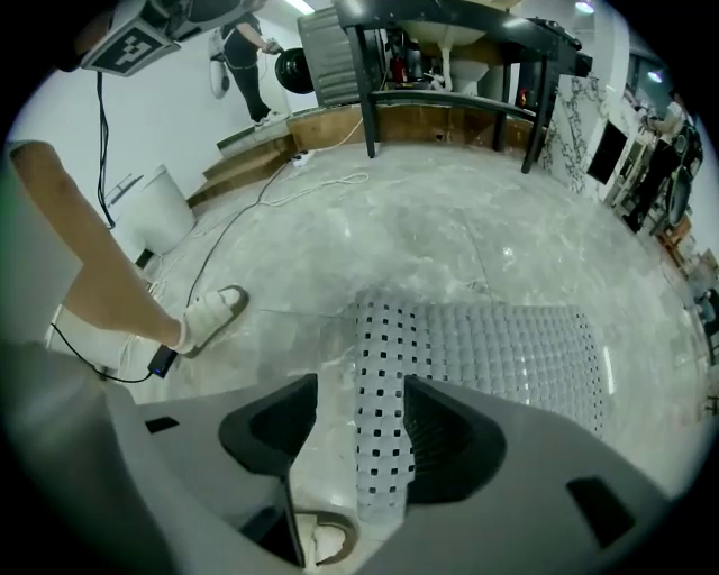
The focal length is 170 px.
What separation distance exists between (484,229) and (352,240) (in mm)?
412

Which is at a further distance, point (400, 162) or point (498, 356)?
point (400, 162)

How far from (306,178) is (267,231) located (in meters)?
0.451

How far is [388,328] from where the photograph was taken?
0.962 feet

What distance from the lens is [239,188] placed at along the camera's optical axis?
0.939m

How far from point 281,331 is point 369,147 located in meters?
1.038

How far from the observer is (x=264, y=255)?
0.488m

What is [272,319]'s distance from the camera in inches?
14.50

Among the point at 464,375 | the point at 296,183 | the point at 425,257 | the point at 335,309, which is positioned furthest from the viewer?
the point at 296,183

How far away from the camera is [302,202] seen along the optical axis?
24.76 inches

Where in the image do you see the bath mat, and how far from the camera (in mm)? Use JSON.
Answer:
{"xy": [494, 348], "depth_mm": 274}

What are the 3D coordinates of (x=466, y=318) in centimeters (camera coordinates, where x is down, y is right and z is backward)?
(5.2, 21.6, -31.5)

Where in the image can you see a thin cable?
(258, 200)

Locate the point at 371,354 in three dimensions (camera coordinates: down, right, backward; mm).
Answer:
(99, 16, -265)

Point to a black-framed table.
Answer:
(528, 67)

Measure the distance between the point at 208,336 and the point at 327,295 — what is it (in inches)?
13.10

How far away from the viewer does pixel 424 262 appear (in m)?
0.399

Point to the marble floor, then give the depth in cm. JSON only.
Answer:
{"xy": [451, 225], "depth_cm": 46.1}

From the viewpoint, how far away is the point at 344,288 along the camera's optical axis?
1.276 feet

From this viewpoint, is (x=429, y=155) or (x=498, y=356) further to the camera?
(x=429, y=155)

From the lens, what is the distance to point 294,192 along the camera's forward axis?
0.697 meters

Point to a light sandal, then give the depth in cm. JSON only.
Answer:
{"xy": [207, 316], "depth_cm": 32.5}
